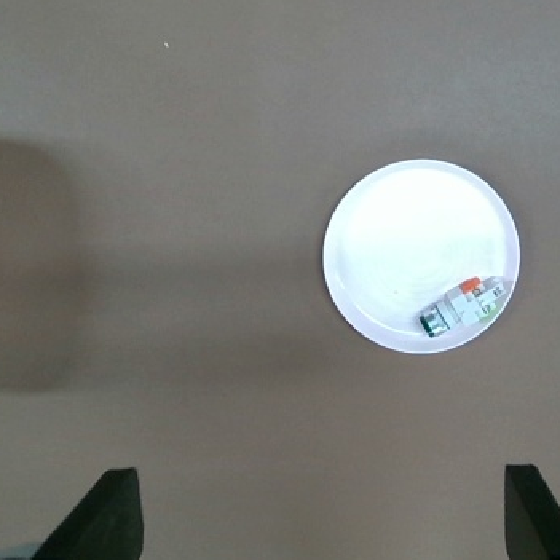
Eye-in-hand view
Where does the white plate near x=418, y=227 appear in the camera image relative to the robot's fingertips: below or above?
above
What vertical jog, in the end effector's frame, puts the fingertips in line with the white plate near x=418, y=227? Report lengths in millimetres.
34 mm up
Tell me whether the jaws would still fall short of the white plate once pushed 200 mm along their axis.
yes
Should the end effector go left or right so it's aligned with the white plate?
right
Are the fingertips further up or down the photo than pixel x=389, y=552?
up
